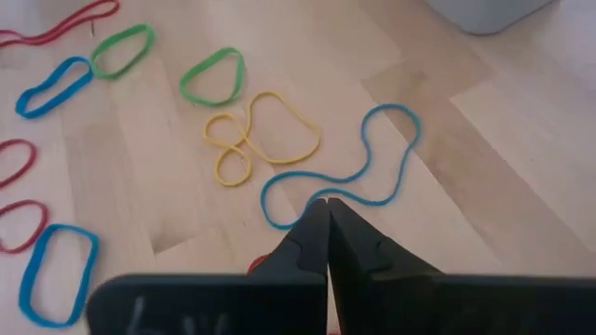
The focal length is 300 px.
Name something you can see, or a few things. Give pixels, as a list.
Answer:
- long blue band [347,180]

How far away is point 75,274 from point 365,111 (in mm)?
227

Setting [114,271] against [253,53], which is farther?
[253,53]

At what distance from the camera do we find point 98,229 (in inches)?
8.07

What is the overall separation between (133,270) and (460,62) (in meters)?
0.283

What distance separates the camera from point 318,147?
8.58 inches

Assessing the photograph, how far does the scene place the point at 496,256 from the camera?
0.174m

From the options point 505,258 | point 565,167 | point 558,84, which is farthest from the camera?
point 558,84

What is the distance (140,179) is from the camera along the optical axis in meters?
0.220

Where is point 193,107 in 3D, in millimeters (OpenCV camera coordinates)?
(-85, -50, 245)

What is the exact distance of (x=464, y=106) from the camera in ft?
0.728

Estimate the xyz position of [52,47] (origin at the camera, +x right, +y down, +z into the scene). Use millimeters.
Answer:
(-242, -119, 296)

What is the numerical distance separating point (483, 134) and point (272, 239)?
6.42 inches

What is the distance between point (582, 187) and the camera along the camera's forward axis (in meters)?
0.188

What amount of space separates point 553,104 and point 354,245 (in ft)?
0.763

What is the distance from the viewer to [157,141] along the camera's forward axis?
0.766ft

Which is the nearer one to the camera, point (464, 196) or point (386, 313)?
point (386, 313)

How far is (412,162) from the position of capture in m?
0.206
